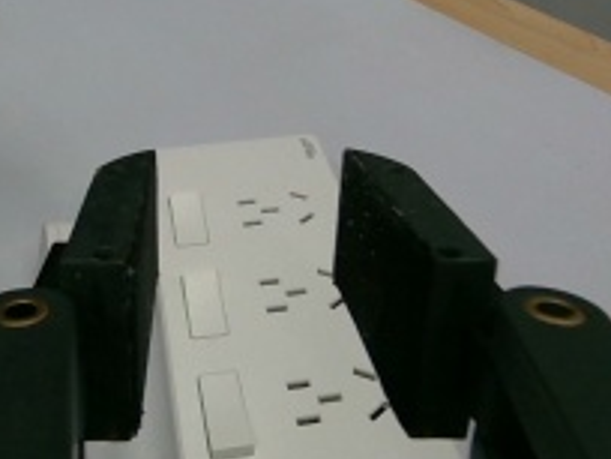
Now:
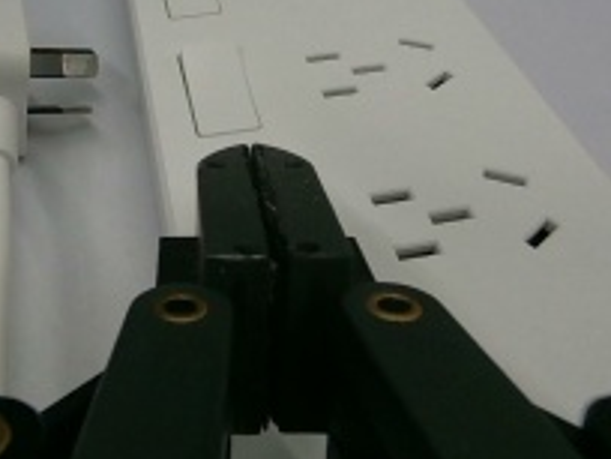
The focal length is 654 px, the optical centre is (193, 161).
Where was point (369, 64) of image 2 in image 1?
[297, 288]
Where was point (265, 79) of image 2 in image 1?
[232, 297]
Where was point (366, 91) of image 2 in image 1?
[293, 309]
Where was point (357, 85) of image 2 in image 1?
[288, 304]
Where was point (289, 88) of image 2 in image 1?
[246, 305]
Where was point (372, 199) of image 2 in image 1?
[287, 385]
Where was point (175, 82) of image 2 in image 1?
[178, 297]
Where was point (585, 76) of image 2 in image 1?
hidden
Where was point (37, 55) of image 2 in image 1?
hidden
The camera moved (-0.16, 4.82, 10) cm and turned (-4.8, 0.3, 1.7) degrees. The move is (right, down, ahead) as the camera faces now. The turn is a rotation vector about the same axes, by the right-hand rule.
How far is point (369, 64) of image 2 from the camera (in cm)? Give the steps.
Match in image 1: (297, 288)
Lens distortion: small
With the camera's turn undone = (297, 288) rotated by (4.8, -0.3, -1.7) degrees = (295, 229)
Shift in y = 229 - 64 = 165 px
Pixels from centre = 229 - 161 = 68 px
Depth = (focal length * move down - pixels from centre * move ahead) / shift = (654 * 4.82 - 68 * 10) / 165 = (3152.28 - 680) / 165 = 2472.28 / 165 = 15.0 cm
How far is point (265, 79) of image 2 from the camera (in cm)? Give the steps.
Match in image 1: (232, 297)
Lens distortion: small
With the camera's turn undone = (232, 297) rotated by (4.8, -0.3, -1.7) degrees = (231, 240)
Shift in y = 240 - 79 = 161 px
Pixels from centre = 240 - 161 = 79 px
Depth = (focal length * move down - pixels from centre * move ahead) / shift = (654 * 4.82 - 79 * 10) / 161 = (3152.28 - 790) / 161 = 2362.28 / 161 = 14.7 cm
